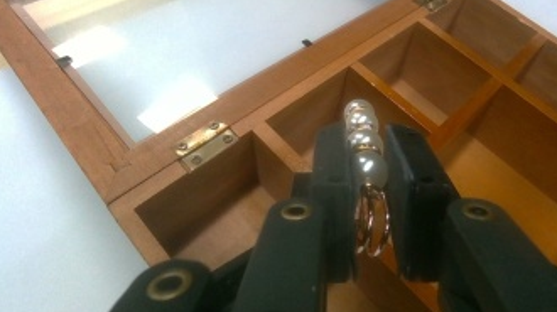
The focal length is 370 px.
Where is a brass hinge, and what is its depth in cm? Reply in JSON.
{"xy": [208, 142], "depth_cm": 15.8}
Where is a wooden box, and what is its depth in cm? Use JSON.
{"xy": [556, 144], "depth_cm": 20.4}
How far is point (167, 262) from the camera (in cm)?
6.1
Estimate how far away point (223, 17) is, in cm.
26.7
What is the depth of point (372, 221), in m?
0.087
